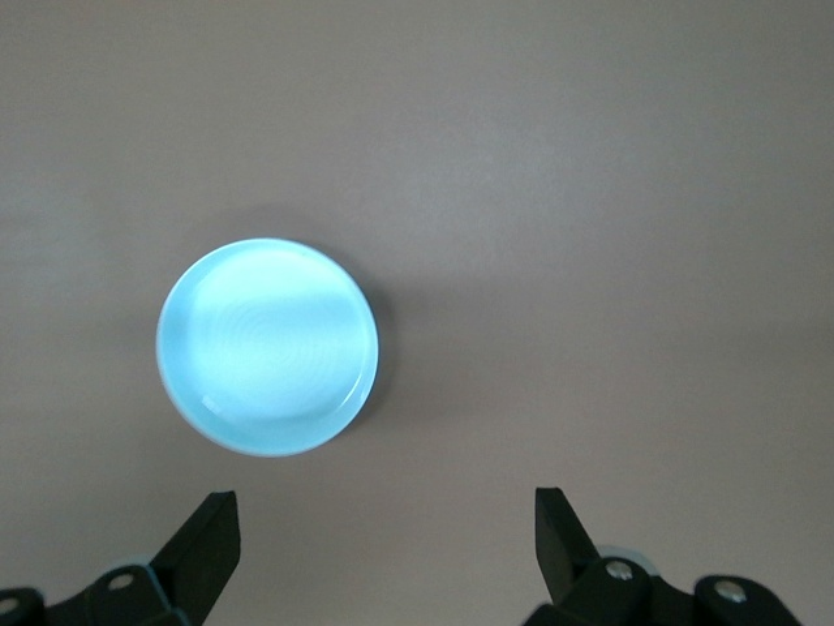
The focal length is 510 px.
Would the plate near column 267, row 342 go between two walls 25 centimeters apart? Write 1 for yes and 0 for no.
1

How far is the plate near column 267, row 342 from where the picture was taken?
0.436 meters

